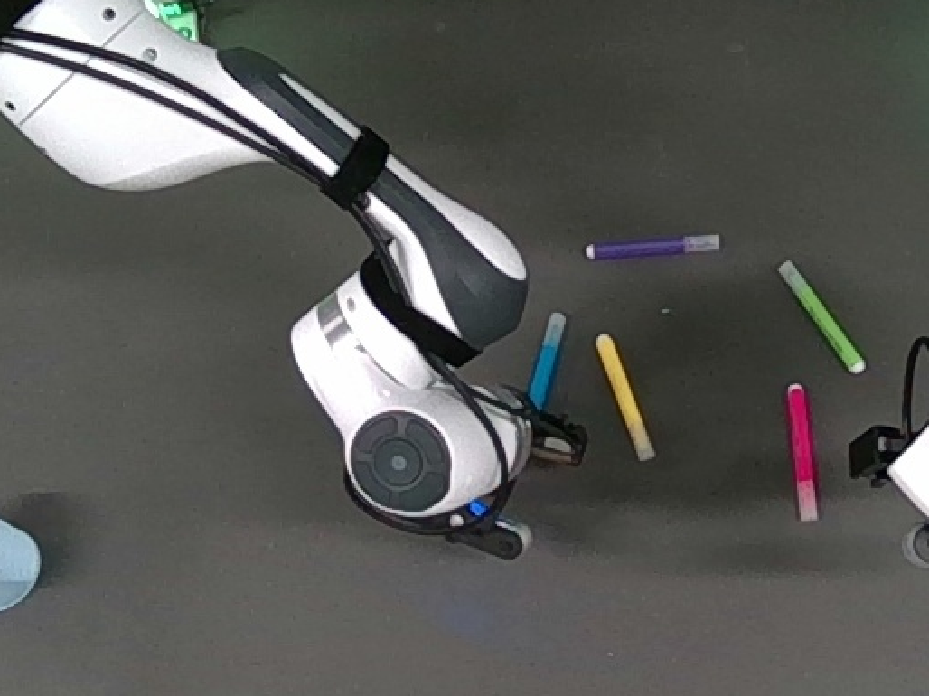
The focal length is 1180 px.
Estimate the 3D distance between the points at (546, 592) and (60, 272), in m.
0.601
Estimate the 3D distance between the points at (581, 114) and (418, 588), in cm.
52.1
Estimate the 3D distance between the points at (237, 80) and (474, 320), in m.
0.208
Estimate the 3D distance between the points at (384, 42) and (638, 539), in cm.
61.8
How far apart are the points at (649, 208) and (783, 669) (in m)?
0.476
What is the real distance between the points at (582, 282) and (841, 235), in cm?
26.2
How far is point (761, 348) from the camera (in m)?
1.140
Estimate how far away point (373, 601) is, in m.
1.069
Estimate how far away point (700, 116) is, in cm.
122.4
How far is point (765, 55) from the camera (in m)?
1.246
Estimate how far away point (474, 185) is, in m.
1.213
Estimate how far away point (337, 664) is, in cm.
105.2
